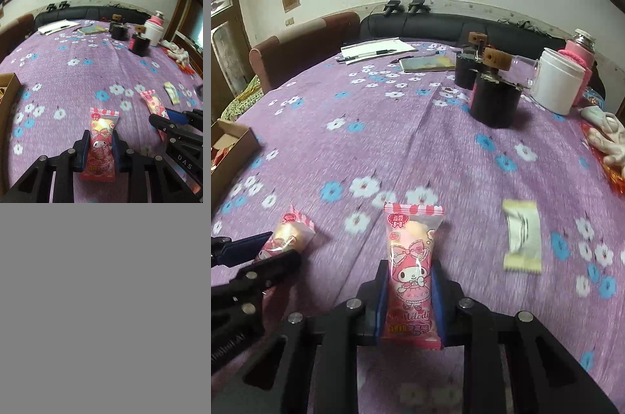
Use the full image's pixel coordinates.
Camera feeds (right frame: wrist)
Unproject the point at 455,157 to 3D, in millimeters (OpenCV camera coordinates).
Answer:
(36, -47, 183)

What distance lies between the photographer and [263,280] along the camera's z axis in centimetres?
8.2

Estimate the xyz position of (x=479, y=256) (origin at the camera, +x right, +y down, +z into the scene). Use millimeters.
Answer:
(45, 35, 134)

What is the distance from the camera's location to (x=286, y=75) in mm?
870

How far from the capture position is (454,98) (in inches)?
9.54

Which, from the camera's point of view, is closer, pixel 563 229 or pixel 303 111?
pixel 563 229

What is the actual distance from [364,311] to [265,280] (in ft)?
0.226

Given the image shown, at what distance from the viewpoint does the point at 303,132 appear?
0.212m

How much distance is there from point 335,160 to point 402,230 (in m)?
0.114

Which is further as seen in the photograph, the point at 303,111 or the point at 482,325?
the point at 303,111

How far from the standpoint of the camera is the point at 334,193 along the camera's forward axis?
161mm

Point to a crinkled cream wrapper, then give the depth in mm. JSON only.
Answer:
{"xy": [521, 236], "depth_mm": 125}

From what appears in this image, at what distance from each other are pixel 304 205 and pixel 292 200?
0.017m

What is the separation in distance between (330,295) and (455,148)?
173 millimetres

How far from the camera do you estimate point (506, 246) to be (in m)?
0.136

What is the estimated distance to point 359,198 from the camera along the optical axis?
159 mm

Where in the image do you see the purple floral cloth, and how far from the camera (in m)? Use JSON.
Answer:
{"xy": [443, 153], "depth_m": 0.184}

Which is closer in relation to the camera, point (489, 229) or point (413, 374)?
point (413, 374)

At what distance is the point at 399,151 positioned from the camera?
0.606 ft
